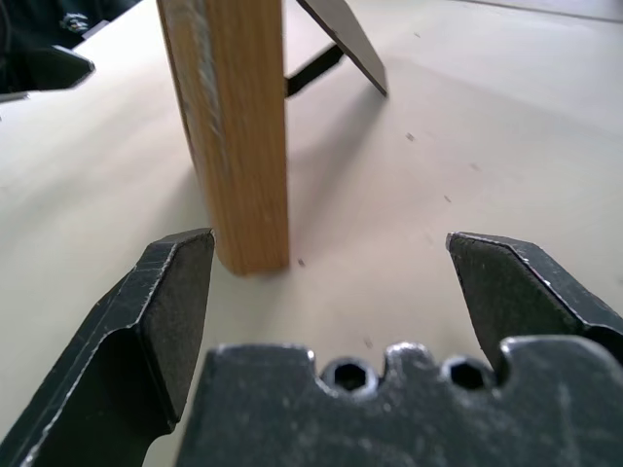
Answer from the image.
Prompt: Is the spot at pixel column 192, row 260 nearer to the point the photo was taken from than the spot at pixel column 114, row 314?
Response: No

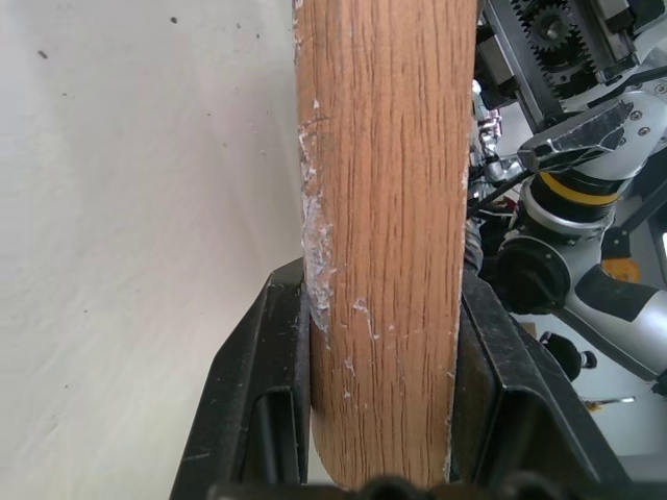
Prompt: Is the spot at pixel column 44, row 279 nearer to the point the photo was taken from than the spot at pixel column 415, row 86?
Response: No

